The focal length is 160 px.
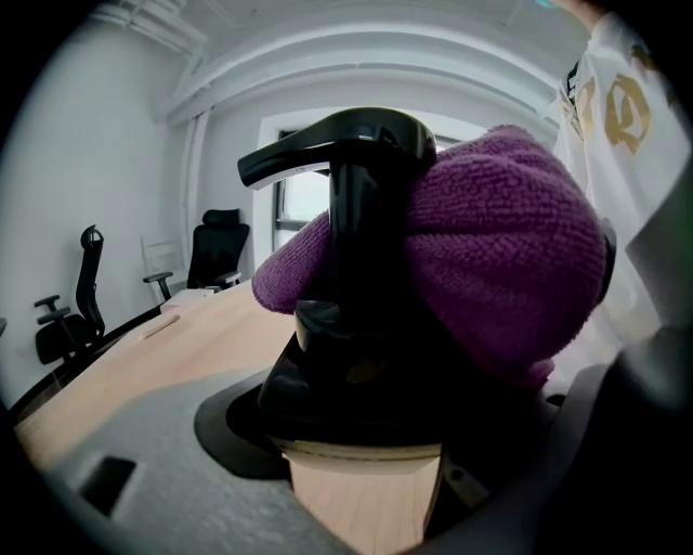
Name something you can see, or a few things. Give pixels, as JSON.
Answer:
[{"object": "black soap dispenser", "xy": [363, 294]}, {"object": "purple cloth", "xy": [504, 255]}]

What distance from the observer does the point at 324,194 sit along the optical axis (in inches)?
52.85

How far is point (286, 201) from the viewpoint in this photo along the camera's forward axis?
4.627 ft

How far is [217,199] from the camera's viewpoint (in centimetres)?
117.0

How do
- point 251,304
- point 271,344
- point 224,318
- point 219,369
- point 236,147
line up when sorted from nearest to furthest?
point 219,369 < point 271,344 < point 224,318 < point 251,304 < point 236,147

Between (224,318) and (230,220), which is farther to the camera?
(230,220)

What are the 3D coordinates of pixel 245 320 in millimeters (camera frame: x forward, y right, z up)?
(346, -258, -101)

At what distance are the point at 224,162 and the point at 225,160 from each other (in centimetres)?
1.6

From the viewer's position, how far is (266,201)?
1.26 meters

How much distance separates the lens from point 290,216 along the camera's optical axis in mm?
1457

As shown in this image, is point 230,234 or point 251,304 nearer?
point 251,304

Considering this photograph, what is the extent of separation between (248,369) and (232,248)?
48.09 inches

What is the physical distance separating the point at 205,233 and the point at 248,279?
1.773 feet

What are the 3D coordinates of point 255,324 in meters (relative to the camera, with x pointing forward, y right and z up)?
(0.338, -0.226, -0.107)

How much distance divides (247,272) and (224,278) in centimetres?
62.6

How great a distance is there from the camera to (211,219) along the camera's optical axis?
106.6cm

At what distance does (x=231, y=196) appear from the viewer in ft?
3.73

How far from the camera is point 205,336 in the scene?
0.27 metres
